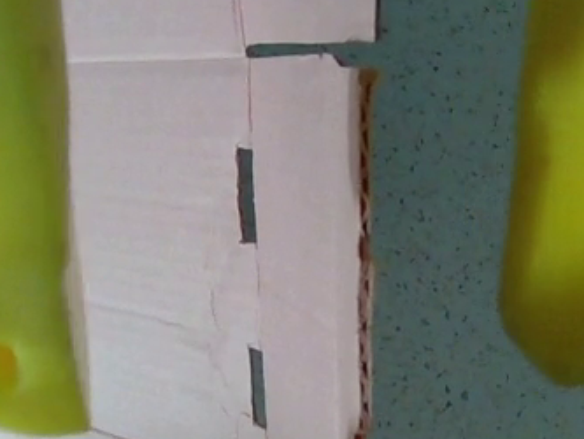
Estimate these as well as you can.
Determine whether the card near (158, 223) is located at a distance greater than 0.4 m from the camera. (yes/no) No
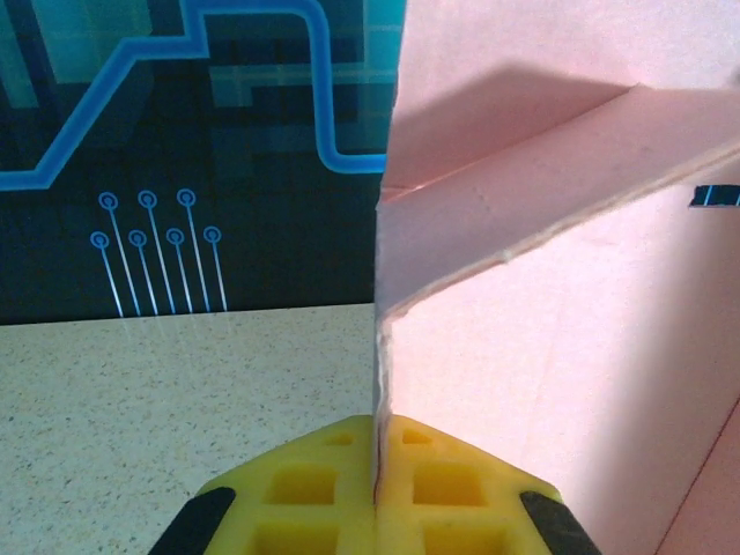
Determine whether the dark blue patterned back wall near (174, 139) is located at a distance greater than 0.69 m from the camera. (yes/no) No
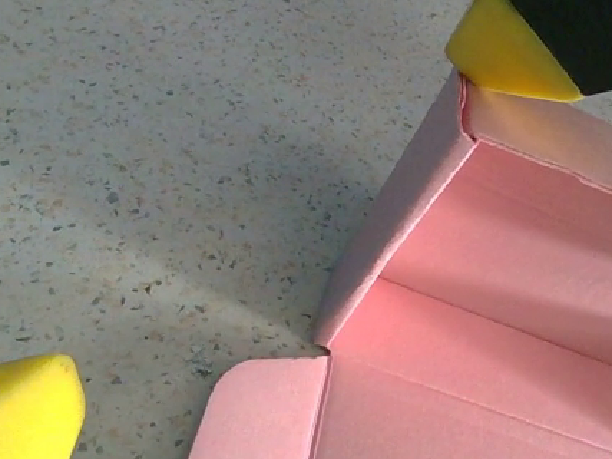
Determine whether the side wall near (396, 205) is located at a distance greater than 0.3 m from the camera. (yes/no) No
